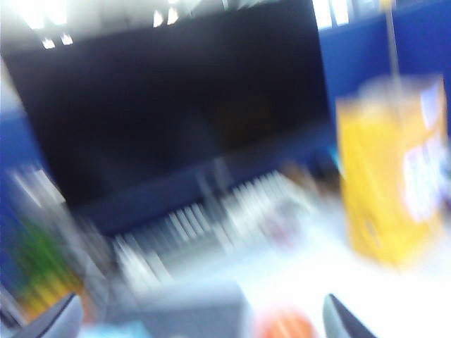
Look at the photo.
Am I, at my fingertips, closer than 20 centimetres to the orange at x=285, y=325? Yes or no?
no
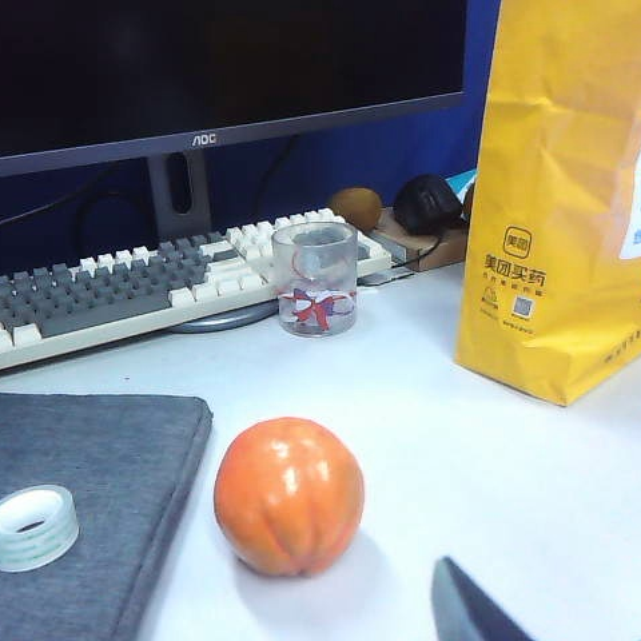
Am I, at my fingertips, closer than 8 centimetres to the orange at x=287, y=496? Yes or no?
no
